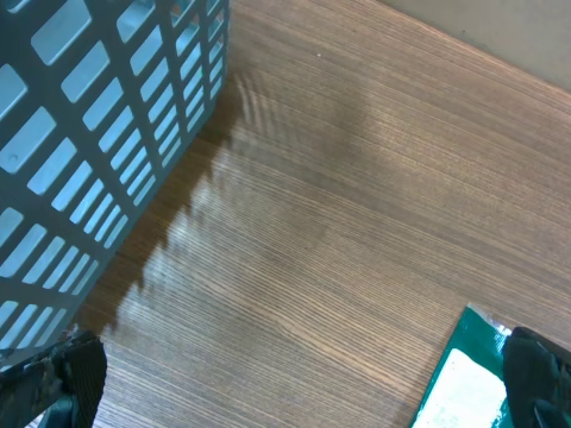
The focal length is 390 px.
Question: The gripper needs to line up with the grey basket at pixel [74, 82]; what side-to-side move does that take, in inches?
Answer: Left 3.7 inches

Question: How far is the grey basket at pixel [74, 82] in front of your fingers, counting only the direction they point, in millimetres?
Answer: Around 94 millimetres

